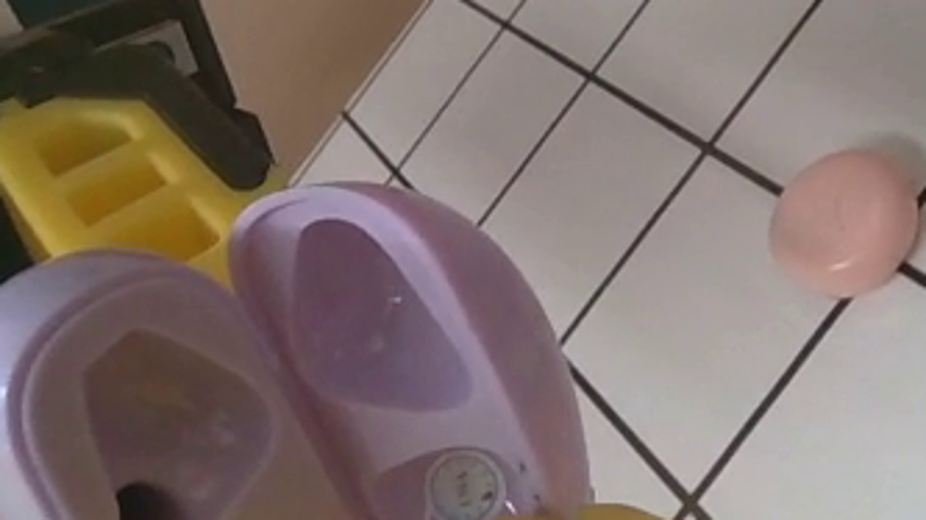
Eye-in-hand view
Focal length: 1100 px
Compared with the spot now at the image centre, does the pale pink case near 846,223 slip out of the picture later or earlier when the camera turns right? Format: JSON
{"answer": "later"}
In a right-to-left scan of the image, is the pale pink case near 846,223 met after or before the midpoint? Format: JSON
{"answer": "before"}
